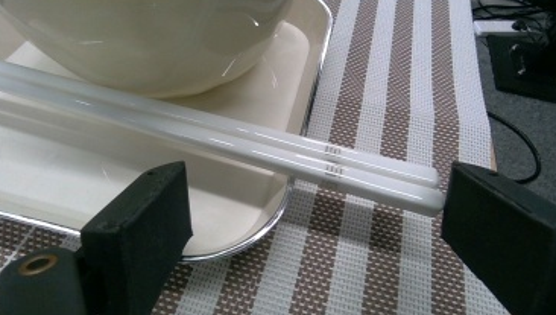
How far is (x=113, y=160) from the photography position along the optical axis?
5.02 inches

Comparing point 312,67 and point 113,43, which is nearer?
point 113,43

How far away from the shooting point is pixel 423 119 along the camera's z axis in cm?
14.9

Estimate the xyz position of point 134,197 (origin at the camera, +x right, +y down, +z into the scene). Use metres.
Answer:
(-0.031, 0.009, 0.072)

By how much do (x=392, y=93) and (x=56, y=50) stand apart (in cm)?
13.6

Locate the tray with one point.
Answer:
[303, 76]

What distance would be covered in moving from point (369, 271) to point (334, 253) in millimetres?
13

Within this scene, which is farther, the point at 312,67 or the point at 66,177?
the point at 312,67

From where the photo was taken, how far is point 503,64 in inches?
43.55

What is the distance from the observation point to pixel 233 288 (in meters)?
0.106

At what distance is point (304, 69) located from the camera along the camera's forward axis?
0.525ft

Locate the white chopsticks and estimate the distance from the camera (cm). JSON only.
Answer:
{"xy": [214, 145], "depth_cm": 10.7}

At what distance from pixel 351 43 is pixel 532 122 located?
3.590ft

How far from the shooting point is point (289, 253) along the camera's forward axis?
0.370ft

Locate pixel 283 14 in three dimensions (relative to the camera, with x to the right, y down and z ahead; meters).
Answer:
(0.002, -0.053, 0.122)

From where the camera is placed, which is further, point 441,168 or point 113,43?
point 441,168

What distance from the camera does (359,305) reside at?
4.10 inches

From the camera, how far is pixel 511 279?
2.63 inches

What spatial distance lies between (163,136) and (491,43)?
4.589ft
